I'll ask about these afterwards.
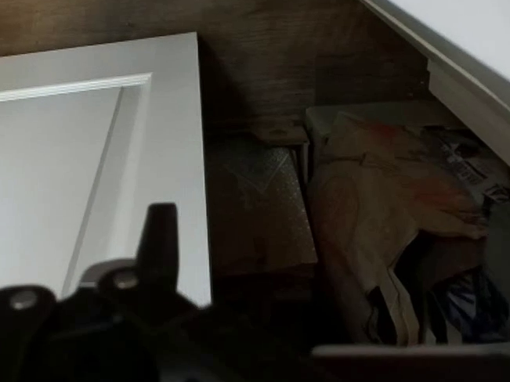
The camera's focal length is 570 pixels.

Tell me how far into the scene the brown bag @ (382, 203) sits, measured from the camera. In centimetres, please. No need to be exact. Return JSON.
{"answer_cm": 85}
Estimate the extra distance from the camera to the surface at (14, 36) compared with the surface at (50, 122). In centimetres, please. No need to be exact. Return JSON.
{"answer_cm": 31}
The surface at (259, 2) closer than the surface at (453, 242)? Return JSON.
{"answer": false}
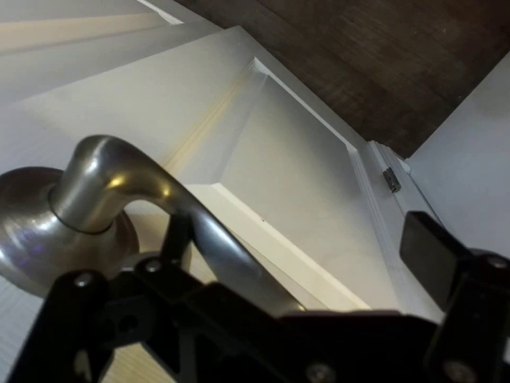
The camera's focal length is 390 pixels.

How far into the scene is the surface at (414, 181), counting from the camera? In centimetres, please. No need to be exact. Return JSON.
{"answer_cm": 102}
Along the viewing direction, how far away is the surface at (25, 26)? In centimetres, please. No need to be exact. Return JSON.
{"answer_cm": 37}
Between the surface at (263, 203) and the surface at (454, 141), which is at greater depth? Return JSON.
{"answer": "surface at (454, 141)"}
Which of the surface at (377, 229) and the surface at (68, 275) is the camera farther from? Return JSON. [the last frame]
{"answer": "surface at (377, 229)"}
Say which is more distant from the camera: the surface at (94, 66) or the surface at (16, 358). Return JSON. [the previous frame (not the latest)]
{"answer": "surface at (94, 66)"}
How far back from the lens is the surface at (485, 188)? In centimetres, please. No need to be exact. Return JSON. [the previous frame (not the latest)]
{"answer_cm": 97}
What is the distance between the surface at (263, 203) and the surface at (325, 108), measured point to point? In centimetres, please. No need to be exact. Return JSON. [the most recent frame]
{"answer_cm": 71}
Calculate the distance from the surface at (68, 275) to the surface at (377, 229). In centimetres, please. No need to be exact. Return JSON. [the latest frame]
{"answer_cm": 52}
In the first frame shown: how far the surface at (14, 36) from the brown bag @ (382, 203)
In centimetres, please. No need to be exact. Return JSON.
{"answer_cm": 75}
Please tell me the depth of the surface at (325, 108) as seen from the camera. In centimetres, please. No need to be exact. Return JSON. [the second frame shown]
{"answer_cm": 103}
